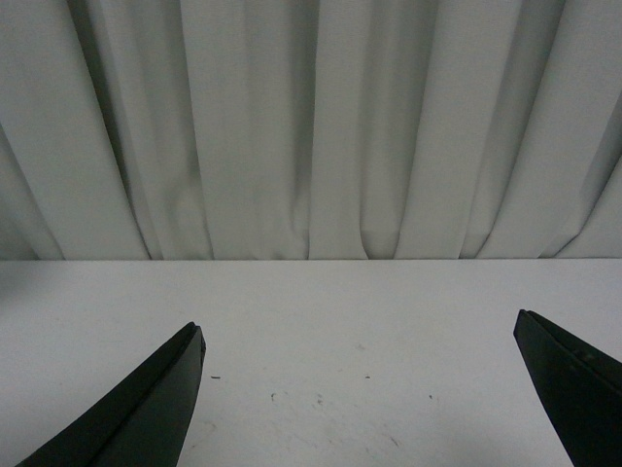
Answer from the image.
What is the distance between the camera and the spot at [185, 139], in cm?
49.5

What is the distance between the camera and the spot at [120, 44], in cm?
41.4

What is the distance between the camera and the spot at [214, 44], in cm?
40.8

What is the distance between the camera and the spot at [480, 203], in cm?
54.1

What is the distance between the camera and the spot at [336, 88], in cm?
43.2

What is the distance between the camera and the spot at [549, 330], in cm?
8.8

